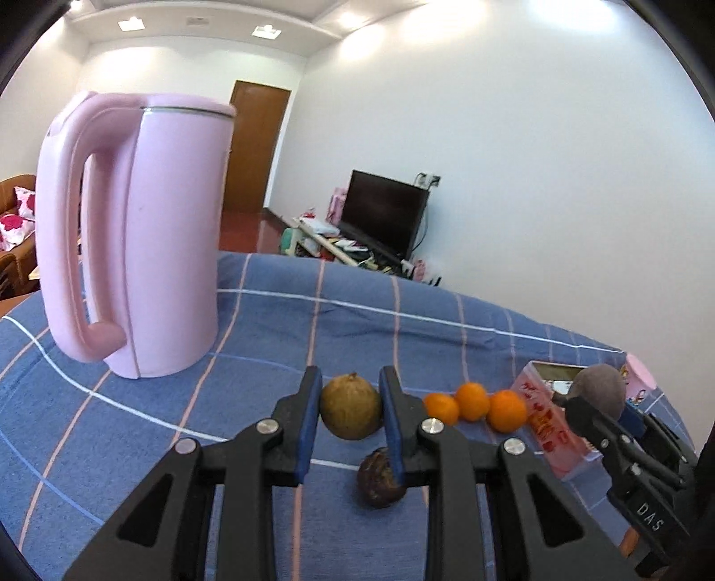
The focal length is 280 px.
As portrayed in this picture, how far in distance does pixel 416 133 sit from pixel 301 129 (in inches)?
83.13

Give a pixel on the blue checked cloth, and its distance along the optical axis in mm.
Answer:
(402,330), 301 mm

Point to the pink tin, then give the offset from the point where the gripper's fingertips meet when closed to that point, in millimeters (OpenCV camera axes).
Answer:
[547,429], offset (210, 96, 81)

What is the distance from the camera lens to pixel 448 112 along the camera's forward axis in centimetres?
135.1

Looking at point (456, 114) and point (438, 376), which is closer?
point (438, 376)

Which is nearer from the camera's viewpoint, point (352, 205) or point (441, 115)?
point (441, 115)

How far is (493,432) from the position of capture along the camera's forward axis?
22.4cm

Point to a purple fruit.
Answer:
(599, 389)

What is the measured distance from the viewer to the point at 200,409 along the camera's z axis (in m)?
0.171

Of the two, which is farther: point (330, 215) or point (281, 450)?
point (330, 215)

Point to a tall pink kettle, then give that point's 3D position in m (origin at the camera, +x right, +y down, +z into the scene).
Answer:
(134,232), at (-0.135, -0.046, 0.128)

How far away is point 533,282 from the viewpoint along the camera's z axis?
1.088 m

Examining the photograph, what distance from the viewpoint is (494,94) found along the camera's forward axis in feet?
3.471

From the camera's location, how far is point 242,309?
0.938 feet

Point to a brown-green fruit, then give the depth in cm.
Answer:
(350,406), 10.1 cm

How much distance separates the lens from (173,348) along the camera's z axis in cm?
18.7

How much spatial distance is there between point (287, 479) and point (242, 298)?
254mm

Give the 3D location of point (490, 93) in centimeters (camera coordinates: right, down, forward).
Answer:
(82.9, -124.5, 107.9)

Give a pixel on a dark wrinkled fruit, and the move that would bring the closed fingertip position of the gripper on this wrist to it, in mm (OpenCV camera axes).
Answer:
[379,478], offset (19, 70, 12)

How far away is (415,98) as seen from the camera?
5.043 ft

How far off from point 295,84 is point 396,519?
15.460ft

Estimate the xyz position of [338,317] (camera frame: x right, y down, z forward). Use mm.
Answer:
(-12, 12, 295)

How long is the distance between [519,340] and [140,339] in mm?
436
